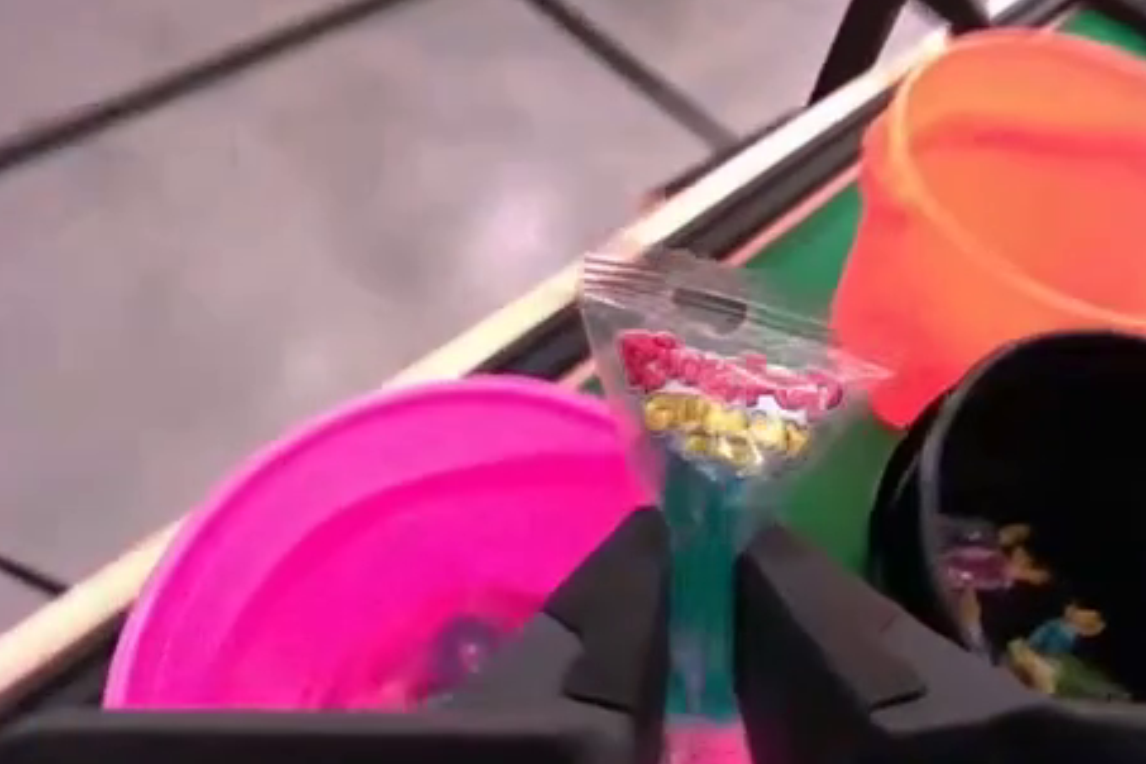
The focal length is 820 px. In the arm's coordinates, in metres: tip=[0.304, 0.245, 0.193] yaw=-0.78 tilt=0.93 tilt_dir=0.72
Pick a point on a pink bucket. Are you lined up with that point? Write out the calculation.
Pink bucket: at (385, 540)
Spot straight below the gripper: (705, 549)
Offset right in the picture ~ -0.073 m
Offset up in the picture ~ 0.060 m
Picture right, in the arm's axes = (cos(yaw), sin(yaw)) = (cos(-0.78), sin(-0.78)) = (0.711, -0.703)
Picture up, in the arm's axes = (-sin(yaw), cos(yaw)) = (0.703, 0.711)
Move = offset right * picture right + offset up * picture up = -0.073 * (0.711, -0.703) + 0.060 * (0.703, 0.711) = (-0.010, 0.094) m
Target = tip + move = (0.304, 0.245) + (-0.010, 0.094) = (0.294, 0.339) m
Length of the move = sqrt((-0.010)**2 + 0.094**2) = 0.095 m
Lined up (within 0.02 m)? 0.095 >= 0.02, so no
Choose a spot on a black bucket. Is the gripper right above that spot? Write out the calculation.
Black bucket: at (1132, 552)
Spot straight below the gripper: (705, 549)
Offset right in the picture ~ 0.191 m
Offset up in the picture ~ 0.076 m
Picture right, in the arm's axes = (cos(yaw), sin(yaw)) = (cos(-0.78), sin(-0.78)) = (0.711, -0.703)
Picture up, in the arm's axes = (-sin(yaw), cos(yaw)) = (0.703, 0.711)
Move = offset right * picture right + offset up * picture up = 0.191 * (0.711, -0.703) + 0.076 * (0.703, 0.711) = (0.189, -0.080) m
Target = tip + move = (0.304, 0.245) + (0.189, -0.080) = (0.493, 0.165) m
Length of the move = sqrt(0.189**2 + (-0.080)**2) = 0.205 m
Lined up (within 0.02 m)? 0.205 >= 0.02, so no
